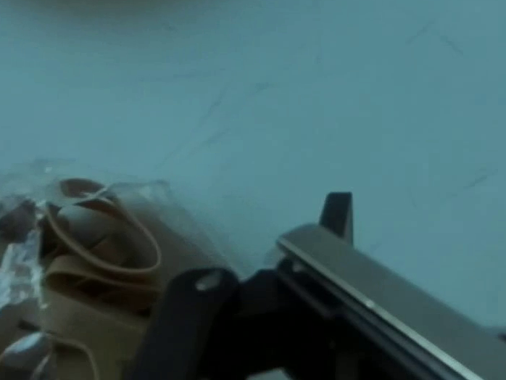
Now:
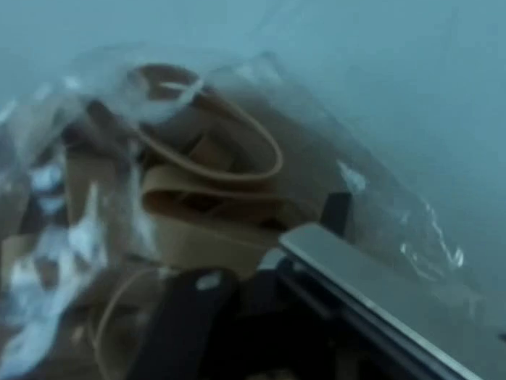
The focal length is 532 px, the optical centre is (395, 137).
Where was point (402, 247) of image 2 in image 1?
hidden
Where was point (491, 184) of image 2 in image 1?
hidden
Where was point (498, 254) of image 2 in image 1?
hidden
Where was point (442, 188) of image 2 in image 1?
hidden
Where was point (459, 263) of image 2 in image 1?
hidden
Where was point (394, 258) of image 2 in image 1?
hidden
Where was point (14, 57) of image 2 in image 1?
out of view
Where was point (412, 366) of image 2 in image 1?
on the gripper
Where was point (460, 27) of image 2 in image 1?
[300, 177]
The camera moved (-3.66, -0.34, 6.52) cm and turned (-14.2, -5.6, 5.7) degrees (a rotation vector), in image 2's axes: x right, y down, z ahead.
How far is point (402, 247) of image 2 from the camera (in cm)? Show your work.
Match in image 1: hidden, so can't triangulate
Depth by eye ≈ 18.9 cm
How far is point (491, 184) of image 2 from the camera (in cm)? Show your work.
Match in image 1: hidden, so can't triangulate
Depth by eye ≈ 17.9 cm
